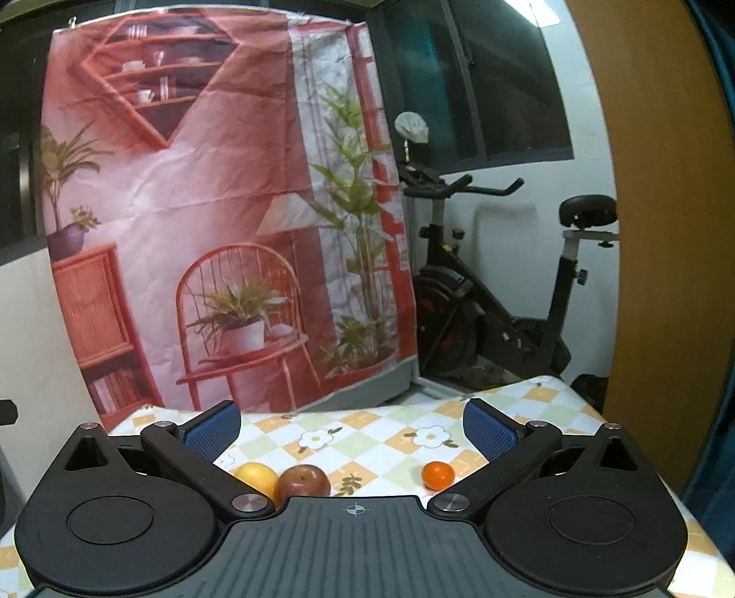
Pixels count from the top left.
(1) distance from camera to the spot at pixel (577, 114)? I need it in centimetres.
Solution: 91 cm, roughly.
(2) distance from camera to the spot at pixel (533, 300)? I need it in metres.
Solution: About 1.33 m from the camera.
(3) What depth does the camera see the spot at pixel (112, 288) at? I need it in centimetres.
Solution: 77 cm.
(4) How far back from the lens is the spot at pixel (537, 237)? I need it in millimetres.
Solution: Close to 1243 mm.
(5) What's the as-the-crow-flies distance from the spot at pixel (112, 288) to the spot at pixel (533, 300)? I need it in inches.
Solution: They're about 61 in apart.
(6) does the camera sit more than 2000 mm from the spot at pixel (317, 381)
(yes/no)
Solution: no
